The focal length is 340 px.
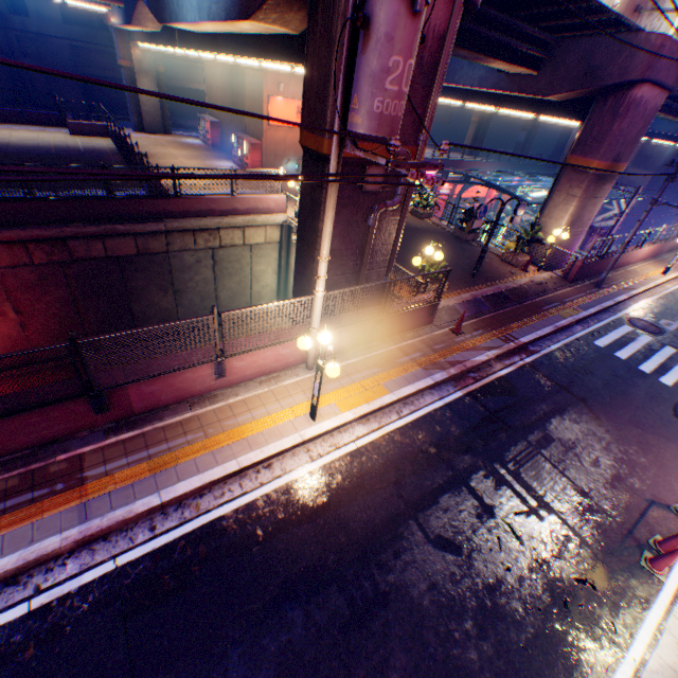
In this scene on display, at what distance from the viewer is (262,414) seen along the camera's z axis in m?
7.60

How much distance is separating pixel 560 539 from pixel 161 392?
333 inches

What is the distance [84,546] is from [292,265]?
15.8 metres

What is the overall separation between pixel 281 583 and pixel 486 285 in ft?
43.7

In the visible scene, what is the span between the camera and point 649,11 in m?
11.3

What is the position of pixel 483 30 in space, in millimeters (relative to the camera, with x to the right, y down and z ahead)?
(5262, -11237, 12336)

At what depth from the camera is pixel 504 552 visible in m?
6.19

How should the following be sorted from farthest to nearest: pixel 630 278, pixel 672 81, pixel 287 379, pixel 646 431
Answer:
1. pixel 630 278
2. pixel 672 81
3. pixel 646 431
4. pixel 287 379

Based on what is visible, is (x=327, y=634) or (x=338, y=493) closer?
(x=327, y=634)

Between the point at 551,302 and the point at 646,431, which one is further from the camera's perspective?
the point at 551,302

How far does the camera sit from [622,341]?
43.4ft

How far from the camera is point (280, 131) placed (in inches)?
913

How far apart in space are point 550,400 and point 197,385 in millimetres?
9525

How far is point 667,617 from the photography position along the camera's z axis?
18.8ft

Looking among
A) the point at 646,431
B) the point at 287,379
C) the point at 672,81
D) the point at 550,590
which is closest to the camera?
the point at 550,590

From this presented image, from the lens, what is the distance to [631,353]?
12633mm

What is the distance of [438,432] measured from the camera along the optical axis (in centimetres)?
821

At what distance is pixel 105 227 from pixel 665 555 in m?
19.1

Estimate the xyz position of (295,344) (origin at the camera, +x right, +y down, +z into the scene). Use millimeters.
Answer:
(-1104, 146, 8516)

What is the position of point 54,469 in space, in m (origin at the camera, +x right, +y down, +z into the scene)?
(-5.01, 2.31, 5.98)

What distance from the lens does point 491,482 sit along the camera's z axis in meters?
7.32

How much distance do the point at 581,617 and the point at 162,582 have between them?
669 cm
